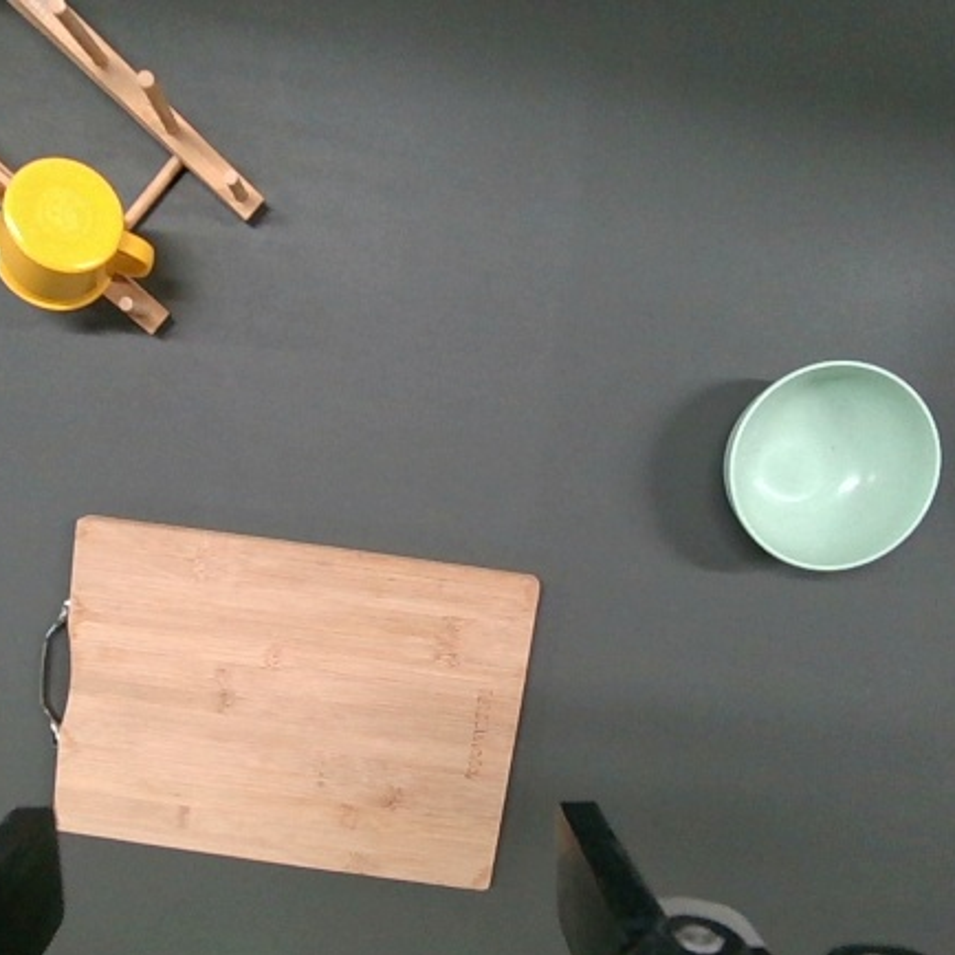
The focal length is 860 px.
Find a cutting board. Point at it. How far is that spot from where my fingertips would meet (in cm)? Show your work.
Where the fingertips would meet: pixel (311, 859), depth: about 16.4 cm
Cutting board: pixel (282, 703), depth: about 61.8 cm
Ahead = object depth - fingertip depth = 61.8 - 16.4 = 45.4 cm
Right of the fingertips: about -4.9 cm
Down from the fingertips: about 5.8 cm
Straight-line distance = sqrt(ahead^2 + right^2 + down^2) = sqrt(45.4^2 + (-4.9)^2 + 5.8^2) = 46.0 cm
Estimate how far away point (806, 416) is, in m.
0.580
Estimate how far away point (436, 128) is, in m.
0.573
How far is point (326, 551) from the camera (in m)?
0.603
